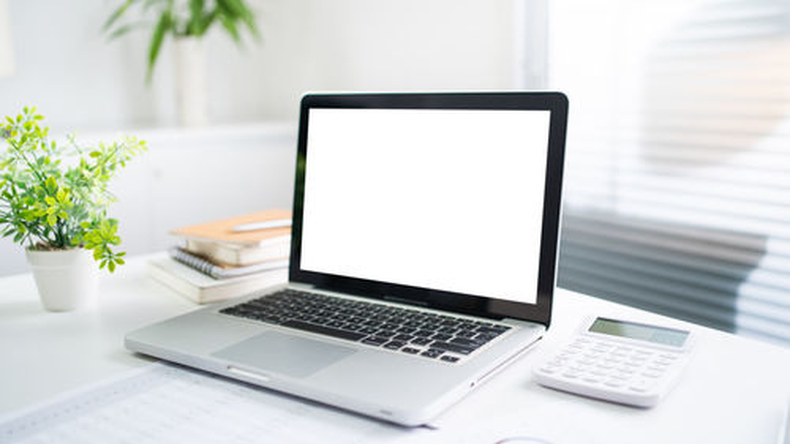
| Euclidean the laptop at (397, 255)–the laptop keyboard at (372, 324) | 9 cm. |
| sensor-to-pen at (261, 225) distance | 129 cm. |
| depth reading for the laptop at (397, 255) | 108 cm. |
